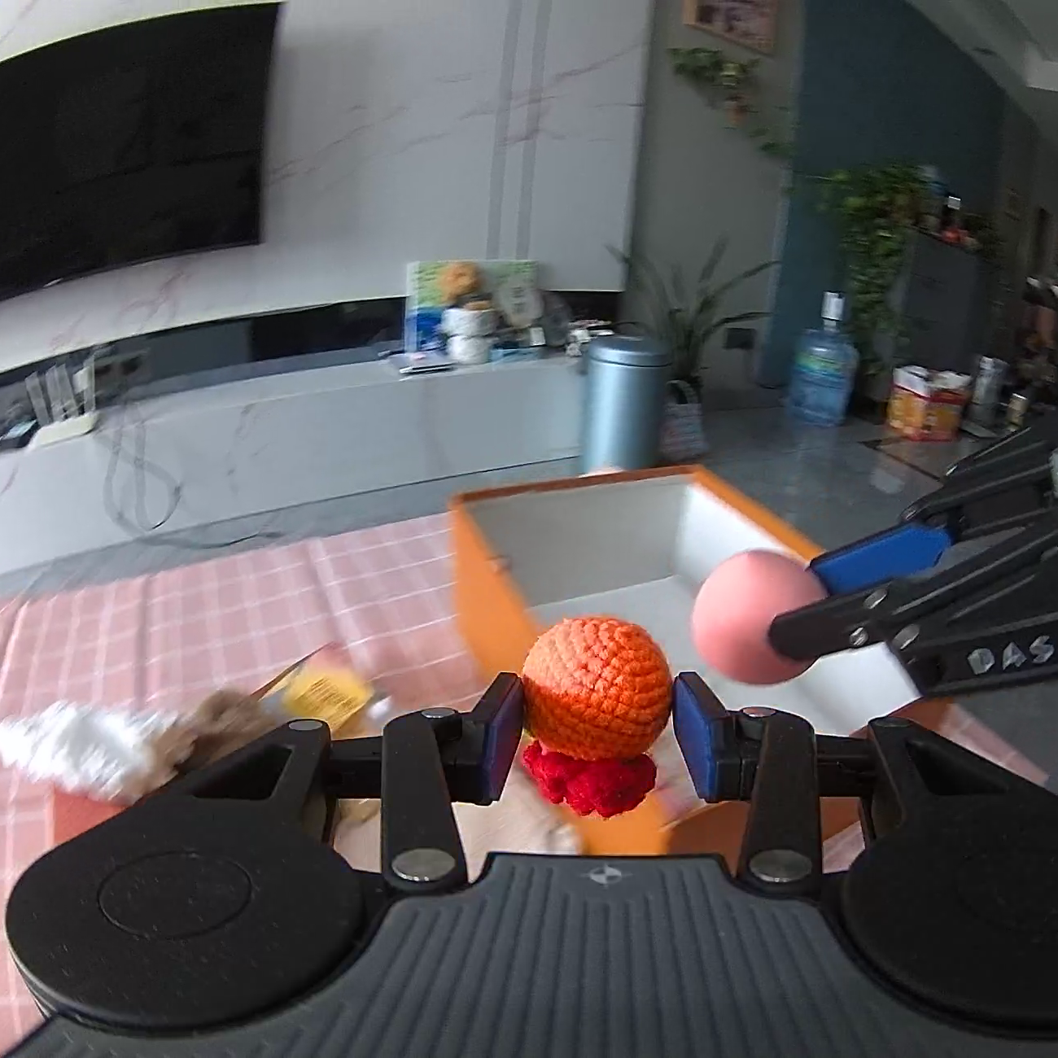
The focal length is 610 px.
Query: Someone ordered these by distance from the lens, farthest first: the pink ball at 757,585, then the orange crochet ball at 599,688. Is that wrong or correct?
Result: correct
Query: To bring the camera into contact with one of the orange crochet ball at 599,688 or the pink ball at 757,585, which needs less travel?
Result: the orange crochet ball
